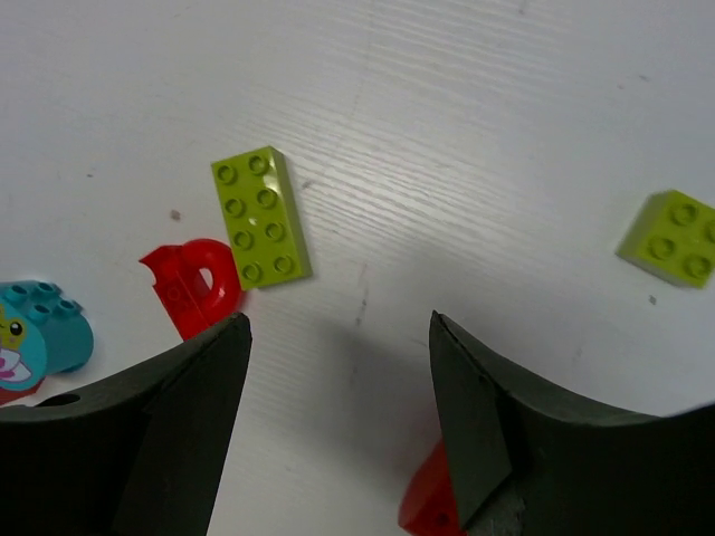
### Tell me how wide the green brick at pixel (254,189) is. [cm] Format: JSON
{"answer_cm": 3.4}

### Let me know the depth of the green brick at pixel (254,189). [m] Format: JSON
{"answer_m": 0.205}

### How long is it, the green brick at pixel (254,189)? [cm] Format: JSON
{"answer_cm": 6.3}

